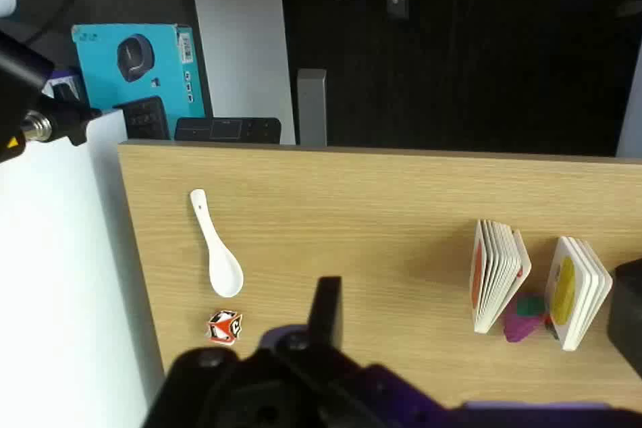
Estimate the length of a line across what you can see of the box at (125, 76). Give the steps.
Real span ≈ 16.9 cm
Edge pixels: (84, 77), (198, 76)
Span in the image = √((198 − 84)² + (77 − 76)²) = 114 px
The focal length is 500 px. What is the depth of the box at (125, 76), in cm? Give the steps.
Depth = focal length × real span / span in the image = 500 × 16.9 / 114 = 74.1 cm
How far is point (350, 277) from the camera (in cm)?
64.1
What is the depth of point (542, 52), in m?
1.267
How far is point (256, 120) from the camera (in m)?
0.628
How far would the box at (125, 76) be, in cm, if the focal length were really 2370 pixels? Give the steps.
Depth = focal length × real span / span in the image = 2370 × 16.9 / 114 = 351.3 cm
